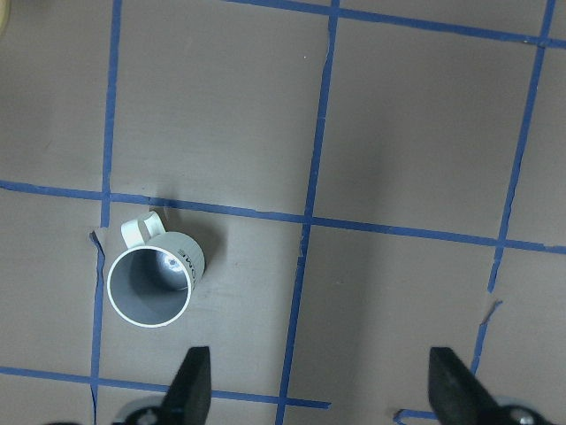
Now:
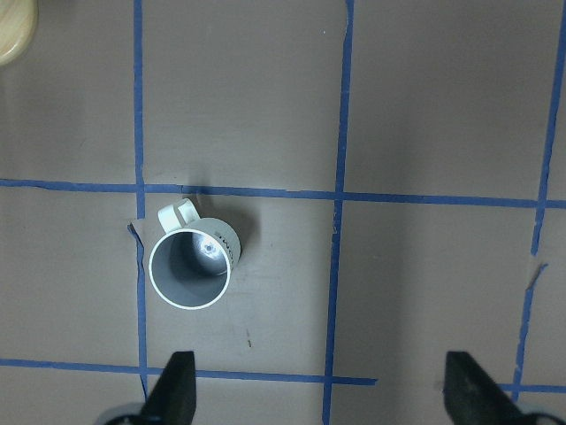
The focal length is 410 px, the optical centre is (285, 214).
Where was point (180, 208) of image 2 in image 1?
[146, 221]
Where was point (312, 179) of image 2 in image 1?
[282, 201]
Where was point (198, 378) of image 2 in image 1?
[152, 392]
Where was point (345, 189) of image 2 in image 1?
[314, 214]
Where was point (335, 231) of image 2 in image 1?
[301, 254]
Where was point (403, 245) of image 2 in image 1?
[366, 273]
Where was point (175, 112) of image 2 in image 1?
[148, 123]
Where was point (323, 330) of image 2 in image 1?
[281, 352]
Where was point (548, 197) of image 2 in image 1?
[508, 237]
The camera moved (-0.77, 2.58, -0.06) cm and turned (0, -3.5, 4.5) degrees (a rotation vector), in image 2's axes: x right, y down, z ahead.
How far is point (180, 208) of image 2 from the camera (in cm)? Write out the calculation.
In image 1: (146, 221)
Lens distortion: small
Corrected for the turn = (146, 221) rotated by (0, 3.5, -4.5) degrees = (174, 231)
Disparity in y = 231 − 208 = 23 px
Pixels from centre = 231 − 214 = 17 px
Depth = (focal length × move down − pixels from centre × move ahead) ÷ disparity = (410 × 2.58 − 17 × (-0.06)) ÷ 23 = (1057.8 − (-1.02)) ÷ 23 = 1058.82 ÷ 23 = 46.0 cm
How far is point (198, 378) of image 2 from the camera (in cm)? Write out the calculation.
In image 1: (152, 392)
Lens distortion: small
Corrected for the turn = (152, 392) rotated by (0, 3.5, -4.5) degrees = (193, 398)
Disparity in y = 398 − 378 = 20 px
Pixels from centre = 398 − 214 = 184 px
Depth = (focal length × move down − pixels from centre × move ahead) ÷ disparity = (410 × 2.58 − 184 × (-0.06)) ÷ 20 = (1057.8 − (-11.04)) ÷ 20 = 1068.84 ÷ 20 = 53.4 cm
